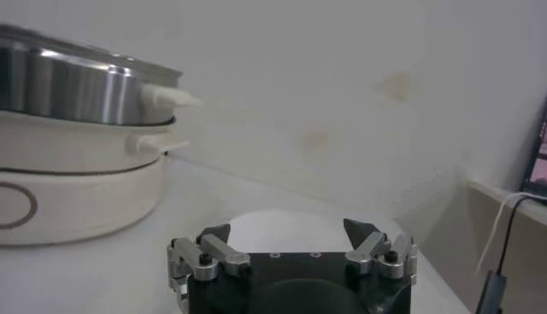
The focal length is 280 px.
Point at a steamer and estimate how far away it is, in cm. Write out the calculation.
Location: (81, 154)
Edges: (99, 49), (99, 235)
Apparent size = 235 - 49 = 186 px
True size ≈ 21.5 cm
Distance = focal length × true size / apparent size = 280 × 21.5 / 186 = 32.4 cm
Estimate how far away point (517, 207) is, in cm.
53.7
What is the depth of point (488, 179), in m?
0.705
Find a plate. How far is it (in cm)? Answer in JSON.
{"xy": [291, 229], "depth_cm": 48.7}
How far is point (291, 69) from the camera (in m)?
0.669
